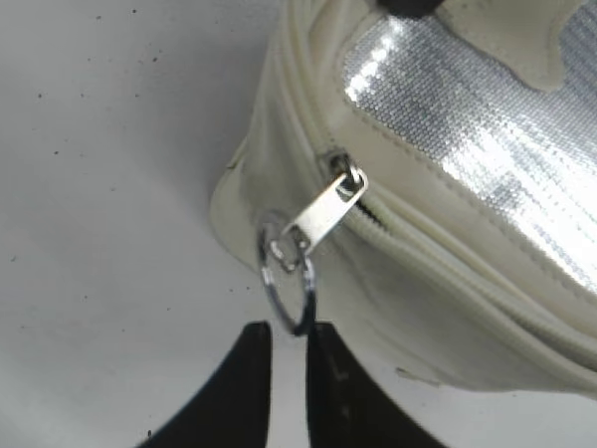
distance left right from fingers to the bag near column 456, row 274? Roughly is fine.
right by 0.04 metres

